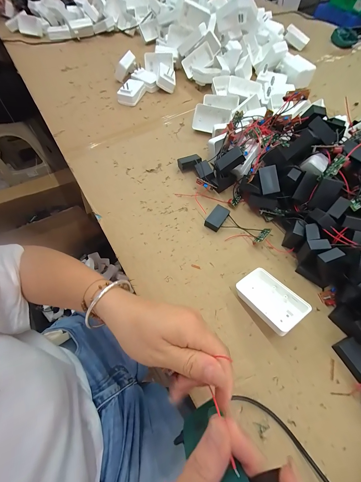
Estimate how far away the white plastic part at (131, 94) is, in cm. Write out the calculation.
Edges: (116, 92), (145, 92)
True span: about 8.2 cm
Span in the image = 145 - 116 = 29 px
Focal length: about 200 px
Depth = focal length * true span / span in the image = 200 * 8.2 / 29 = 56.6 cm
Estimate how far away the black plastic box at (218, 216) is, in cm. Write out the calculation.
Edges: (224, 207), (209, 228)
True span: about 5.0 cm
Span in the image = sqrt((224 - 209)^2 + (228 - 207)^2) = 26 px
Depth = focal length * true span / span in the image = 200 * 5.0 / 26 = 38.5 cm
